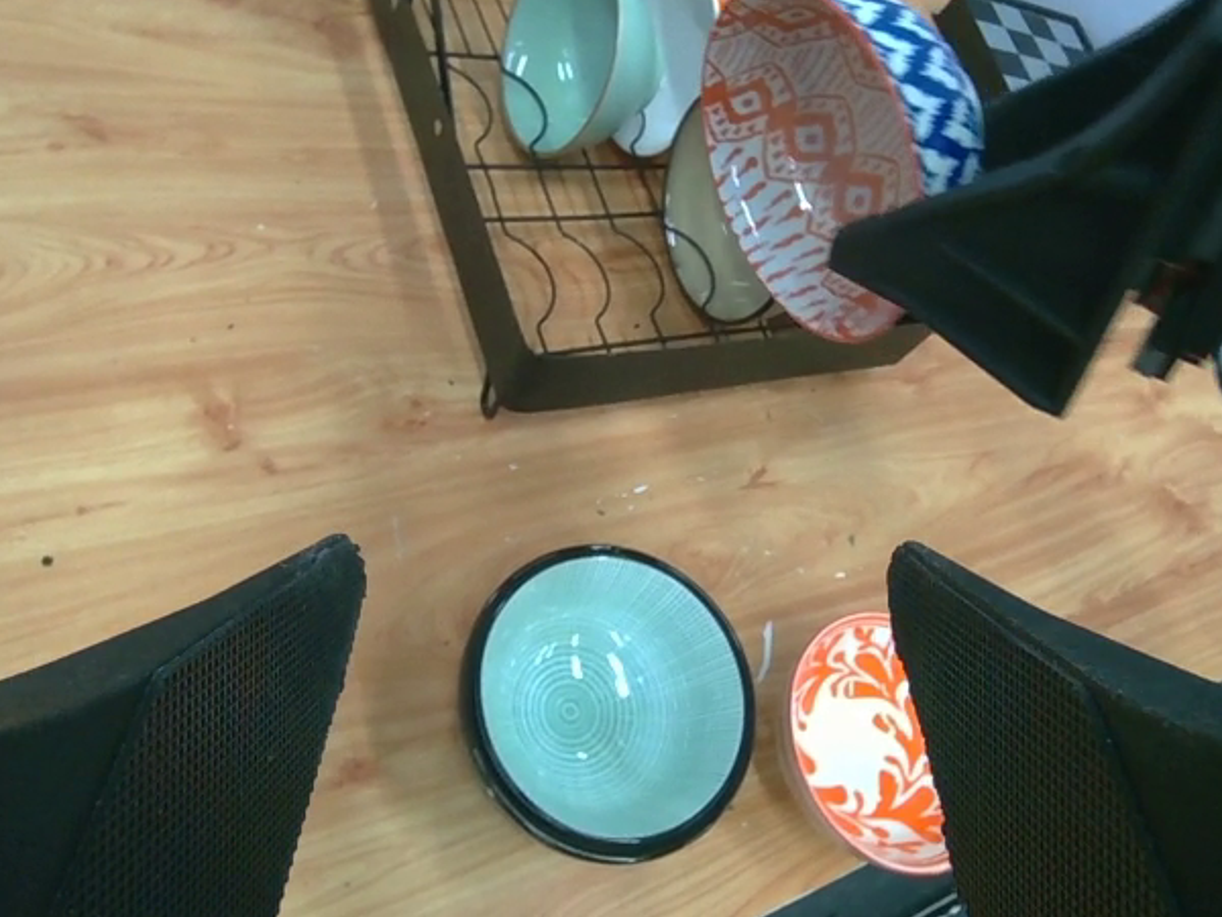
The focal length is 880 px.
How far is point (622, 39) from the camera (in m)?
0.461
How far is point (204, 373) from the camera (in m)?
0.411
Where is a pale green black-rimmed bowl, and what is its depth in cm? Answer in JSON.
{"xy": [616, 695], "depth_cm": 37.5}
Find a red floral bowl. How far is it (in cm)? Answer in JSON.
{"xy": [858, 740], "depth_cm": 43.5}
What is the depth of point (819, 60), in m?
0.290
